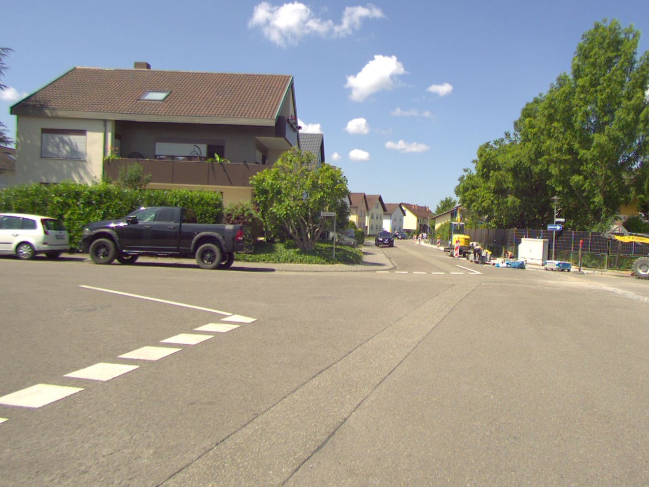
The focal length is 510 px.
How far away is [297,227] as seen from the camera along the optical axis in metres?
22.2

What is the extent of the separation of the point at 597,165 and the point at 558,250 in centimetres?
535

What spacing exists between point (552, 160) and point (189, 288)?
26779 millimetres

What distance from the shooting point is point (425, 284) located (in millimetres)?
14000

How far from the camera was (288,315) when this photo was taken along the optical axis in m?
8.32

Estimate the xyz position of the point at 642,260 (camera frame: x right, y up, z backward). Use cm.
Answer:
(1401, -71, -2156)

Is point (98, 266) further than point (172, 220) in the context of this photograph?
No

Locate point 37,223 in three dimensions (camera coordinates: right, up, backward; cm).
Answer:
(-1011, 67, -1875)

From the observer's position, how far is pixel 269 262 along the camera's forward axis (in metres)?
21.0

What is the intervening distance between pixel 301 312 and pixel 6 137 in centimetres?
2994

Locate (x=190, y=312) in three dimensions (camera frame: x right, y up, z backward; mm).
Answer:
(-2159, -1068, -8448)

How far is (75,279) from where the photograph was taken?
1232cm

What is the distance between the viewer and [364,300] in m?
10.3

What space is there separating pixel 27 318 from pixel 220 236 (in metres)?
9.69

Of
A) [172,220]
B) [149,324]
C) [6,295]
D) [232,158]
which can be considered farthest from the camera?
[232,158]

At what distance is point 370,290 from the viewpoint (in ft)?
39.6

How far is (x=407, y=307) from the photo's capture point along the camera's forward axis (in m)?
9.65

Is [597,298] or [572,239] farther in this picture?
[572,239]

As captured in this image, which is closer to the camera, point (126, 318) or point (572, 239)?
point (126, 318)

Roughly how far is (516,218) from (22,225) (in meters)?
30.2

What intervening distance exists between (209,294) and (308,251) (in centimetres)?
1225

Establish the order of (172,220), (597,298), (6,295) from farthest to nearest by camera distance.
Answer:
(172,220), (597,298), (6,295)

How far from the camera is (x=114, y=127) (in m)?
28.1
